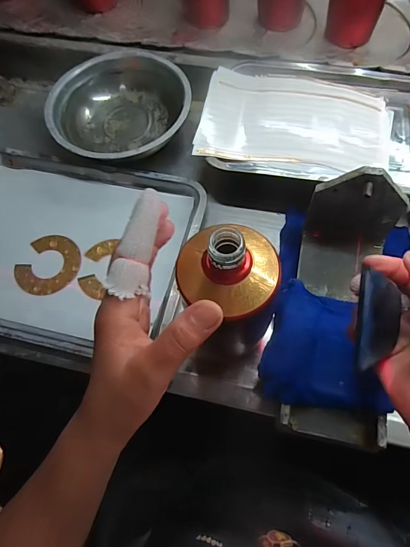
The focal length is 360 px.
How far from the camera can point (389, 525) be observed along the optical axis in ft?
1.29

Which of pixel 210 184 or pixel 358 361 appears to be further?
pixel 210 184

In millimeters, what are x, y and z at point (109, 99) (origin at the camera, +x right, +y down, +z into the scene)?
(-143, -267, 563)

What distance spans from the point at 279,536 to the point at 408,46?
68.9 cm

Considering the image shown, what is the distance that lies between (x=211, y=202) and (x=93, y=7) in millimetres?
437

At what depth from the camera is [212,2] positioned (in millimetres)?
570

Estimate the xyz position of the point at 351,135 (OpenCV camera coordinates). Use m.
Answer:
(0.193, -0.179, 0.461)

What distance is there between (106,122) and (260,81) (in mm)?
237

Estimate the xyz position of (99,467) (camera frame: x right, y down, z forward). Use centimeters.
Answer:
(-6.8, 12.7, 23.9)

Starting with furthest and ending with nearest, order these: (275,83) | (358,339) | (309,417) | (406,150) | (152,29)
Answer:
(152,29) → (275,83) → (406,150) → (309,417) → (358,339)

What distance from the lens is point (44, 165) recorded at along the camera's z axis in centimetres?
52.8

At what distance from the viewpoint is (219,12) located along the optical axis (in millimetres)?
585

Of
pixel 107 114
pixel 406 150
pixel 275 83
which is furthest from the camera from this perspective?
pixel 107 114

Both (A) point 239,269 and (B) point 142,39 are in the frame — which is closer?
(A) point 239,269

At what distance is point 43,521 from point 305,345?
263 millimetres

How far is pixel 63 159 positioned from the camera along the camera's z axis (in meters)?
0.52

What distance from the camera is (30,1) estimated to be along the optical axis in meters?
0.66

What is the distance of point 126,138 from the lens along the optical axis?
0.55 metres

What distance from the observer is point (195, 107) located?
505mm

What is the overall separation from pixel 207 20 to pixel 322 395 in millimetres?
596

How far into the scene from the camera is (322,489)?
41.0 cm

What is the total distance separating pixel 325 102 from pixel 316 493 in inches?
19.48

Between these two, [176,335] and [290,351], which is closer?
[176,335]
